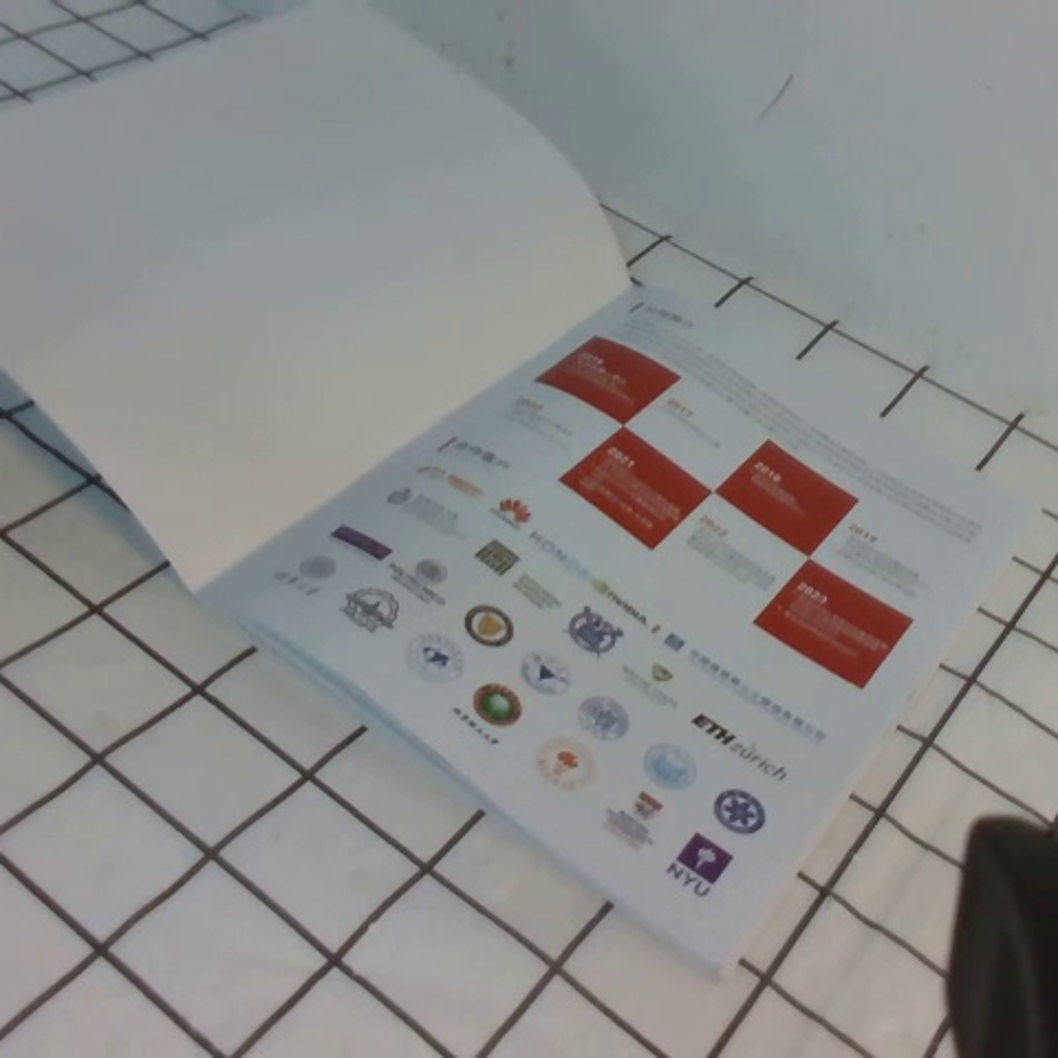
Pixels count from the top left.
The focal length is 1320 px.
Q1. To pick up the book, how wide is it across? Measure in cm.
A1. 40.7cm

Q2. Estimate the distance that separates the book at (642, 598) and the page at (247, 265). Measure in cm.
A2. 20.2cm

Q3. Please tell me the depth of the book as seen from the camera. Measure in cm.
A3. 48.6cm

